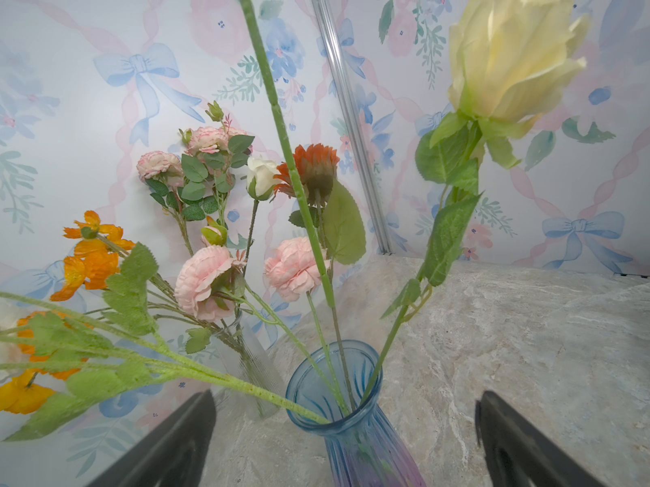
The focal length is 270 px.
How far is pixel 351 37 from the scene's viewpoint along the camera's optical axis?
0.813 metres

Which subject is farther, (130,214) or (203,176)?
(130,214)

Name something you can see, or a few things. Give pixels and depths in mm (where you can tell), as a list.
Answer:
- clear vase (251, 366)
- pink ruffled blooms (203, 282): 282 mm

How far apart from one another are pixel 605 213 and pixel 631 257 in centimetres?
10.9

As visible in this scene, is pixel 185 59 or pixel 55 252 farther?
pixel 185 59

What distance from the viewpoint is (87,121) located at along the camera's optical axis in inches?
21.08

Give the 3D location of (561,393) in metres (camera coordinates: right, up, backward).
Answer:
(0.351, -0.208, -0.375)

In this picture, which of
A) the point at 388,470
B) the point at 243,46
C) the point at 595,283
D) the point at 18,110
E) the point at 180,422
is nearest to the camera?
the point at 180,422

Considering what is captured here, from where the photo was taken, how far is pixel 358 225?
0.324 metres

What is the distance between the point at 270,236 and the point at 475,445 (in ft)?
2.006

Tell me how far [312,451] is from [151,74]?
73.9 cm

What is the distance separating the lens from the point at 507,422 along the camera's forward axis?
74 mm

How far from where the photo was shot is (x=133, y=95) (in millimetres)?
576

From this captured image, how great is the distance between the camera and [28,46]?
49.1cm

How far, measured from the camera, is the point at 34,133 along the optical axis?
0.495 m

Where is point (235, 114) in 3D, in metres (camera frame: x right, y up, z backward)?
(-0.219, 0.297, -0.700)

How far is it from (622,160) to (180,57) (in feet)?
3.046

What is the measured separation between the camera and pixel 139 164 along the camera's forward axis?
54.0 cm
